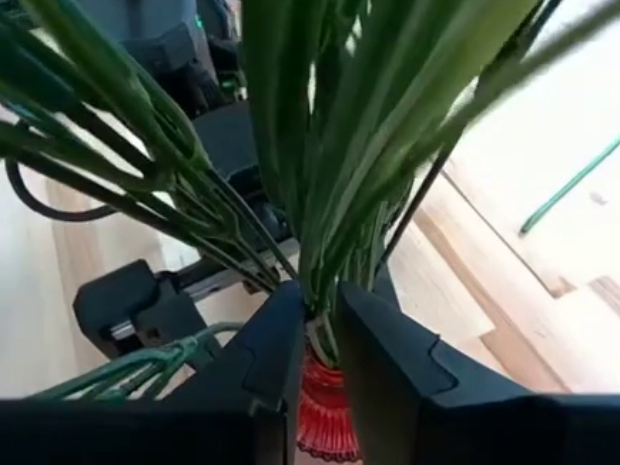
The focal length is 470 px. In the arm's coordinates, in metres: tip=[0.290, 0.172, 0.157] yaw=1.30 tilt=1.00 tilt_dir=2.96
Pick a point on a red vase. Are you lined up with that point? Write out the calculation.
Red vase: pixel (325, 437)
Spot straight below the gripper: (348, 452)
Error right in the picture ≈ -0.007 m
Error up in the picture ≈ -0.009 m (measured parallel to the ground, though from here the point appears above the landing spot)
Picture right, in the arm's axes = (cos(yaw), sin(yaw)) = (cos(1.30), sin(1.30)) = (0.267, 0.964)
Picture up, in the arm's axes = (-sin(yaw), cos(yaw)) = (-0.964, 0.267)
Move = error right × picture right + error up × picture up = -0.007 × (0.267, 0.964) + (-0.009) × (-0.964, 0.267) = (0.007, -0.009) m
Target = tip + move = (0.290, 0.172) + (0.007, -0.009) = (0.297, 0.163) m
Length of the move = √(0.007² + (-0.009)²) = 0.011 m
Lined up (within 0.02 m)? 0.011 < 0.02, so yes
